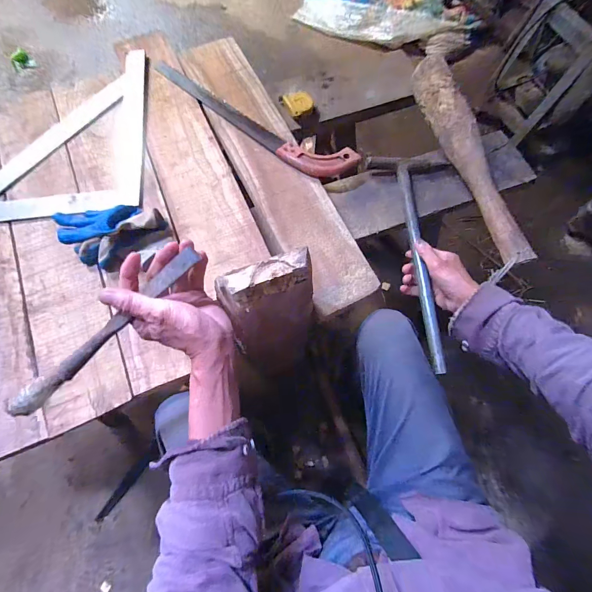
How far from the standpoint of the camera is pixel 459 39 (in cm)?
146.0

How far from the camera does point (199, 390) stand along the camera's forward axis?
1.083 feet

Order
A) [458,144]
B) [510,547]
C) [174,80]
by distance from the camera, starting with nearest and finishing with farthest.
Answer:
[510,547], [458,144], [174,80]

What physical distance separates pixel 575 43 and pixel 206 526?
1.558 metres

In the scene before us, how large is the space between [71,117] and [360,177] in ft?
1.953

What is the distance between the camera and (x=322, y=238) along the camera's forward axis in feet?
1.846

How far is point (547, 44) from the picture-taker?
3.720 ft

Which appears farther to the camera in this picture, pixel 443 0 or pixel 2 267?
pixel 443 0

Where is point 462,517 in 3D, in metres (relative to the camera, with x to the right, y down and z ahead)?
(0.228, 0.304, 0.437)

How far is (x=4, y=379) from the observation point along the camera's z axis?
18.54 inches

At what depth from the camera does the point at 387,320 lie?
520 millimetres

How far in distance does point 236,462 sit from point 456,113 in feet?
2.298

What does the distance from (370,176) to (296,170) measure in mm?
150

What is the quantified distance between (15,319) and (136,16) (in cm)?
180.4

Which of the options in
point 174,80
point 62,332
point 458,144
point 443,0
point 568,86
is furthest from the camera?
point 443,0

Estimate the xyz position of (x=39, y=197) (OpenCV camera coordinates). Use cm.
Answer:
(-46.8, -18.0, 57.7)

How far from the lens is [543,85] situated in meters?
1.191

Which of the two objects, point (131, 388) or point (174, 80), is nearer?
point (131, 388)

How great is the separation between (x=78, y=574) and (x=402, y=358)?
107.9 centimetres

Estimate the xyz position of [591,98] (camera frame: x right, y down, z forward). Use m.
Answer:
(0.887, -0.591, 0.992)

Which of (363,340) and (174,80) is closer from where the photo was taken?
(363,340)

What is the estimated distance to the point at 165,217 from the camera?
22.19 inches

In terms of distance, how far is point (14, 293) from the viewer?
1.702 ft
